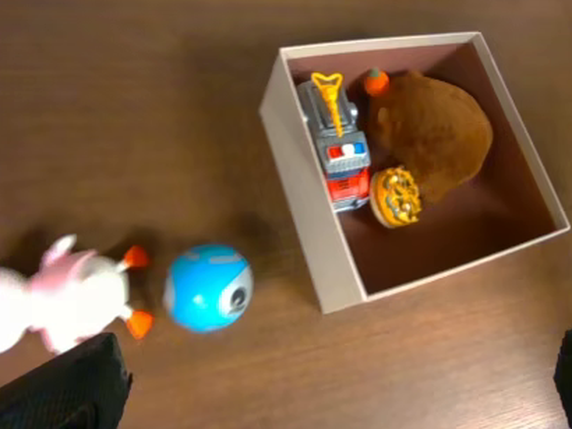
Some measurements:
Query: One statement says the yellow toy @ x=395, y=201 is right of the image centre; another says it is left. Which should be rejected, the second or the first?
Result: the second
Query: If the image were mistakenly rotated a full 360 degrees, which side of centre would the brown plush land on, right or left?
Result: right
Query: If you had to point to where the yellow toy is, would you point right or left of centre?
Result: right
